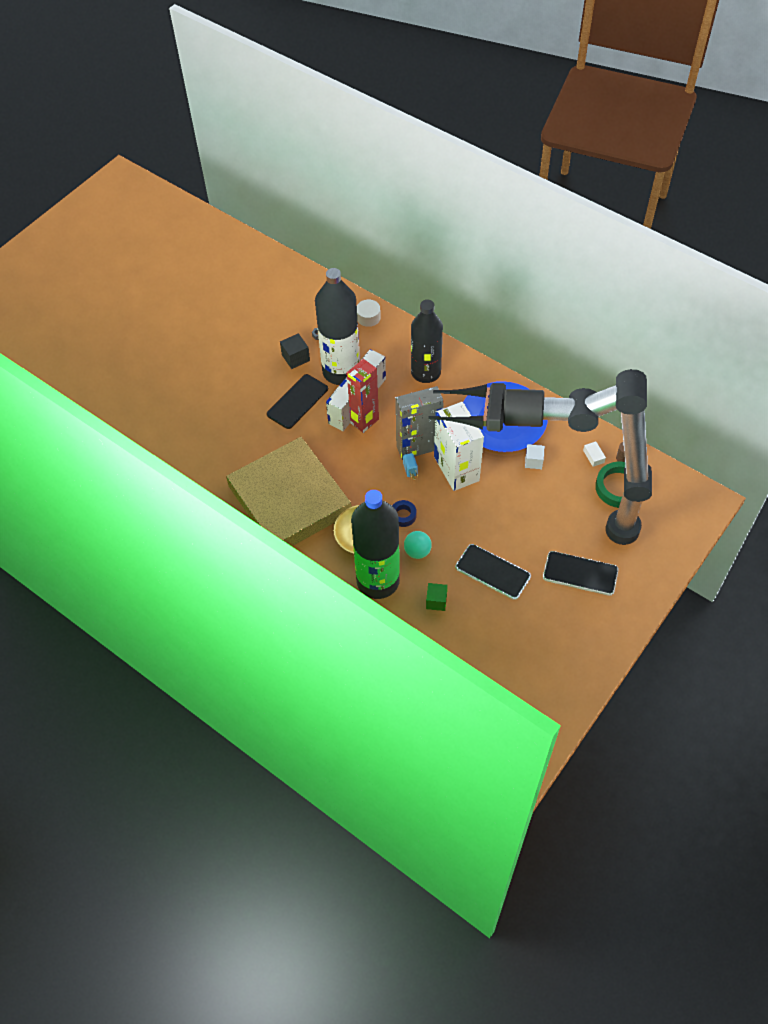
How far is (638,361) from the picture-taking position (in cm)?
264.4

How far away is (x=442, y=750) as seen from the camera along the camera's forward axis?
1.86 meters

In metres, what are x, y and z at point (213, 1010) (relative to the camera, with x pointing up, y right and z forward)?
(-1.204, -0.412, 2.639)

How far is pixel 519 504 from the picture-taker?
7.555 feet

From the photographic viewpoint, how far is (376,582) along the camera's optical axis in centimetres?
213.2

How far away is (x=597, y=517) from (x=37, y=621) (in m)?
1.75

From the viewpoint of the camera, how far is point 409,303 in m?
3.07

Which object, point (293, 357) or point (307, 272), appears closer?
point (293, 357)

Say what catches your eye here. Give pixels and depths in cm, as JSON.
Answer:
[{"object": "cube", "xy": [534, 456], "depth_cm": 232.3}, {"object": "phone", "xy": [297, 401], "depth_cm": 244.9}]

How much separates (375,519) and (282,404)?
0.58 m

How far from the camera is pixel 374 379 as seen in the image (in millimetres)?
2297

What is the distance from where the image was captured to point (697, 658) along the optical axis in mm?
3097

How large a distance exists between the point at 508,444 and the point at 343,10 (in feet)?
10.30

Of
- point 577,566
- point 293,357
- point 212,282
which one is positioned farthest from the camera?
point 212,282

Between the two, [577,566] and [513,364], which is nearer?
[577,566]

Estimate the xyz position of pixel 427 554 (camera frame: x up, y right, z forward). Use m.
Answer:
(-0.086, 0.088, 2.217)

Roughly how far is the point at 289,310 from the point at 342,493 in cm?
56.7

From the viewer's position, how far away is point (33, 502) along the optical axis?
2438 millimetres
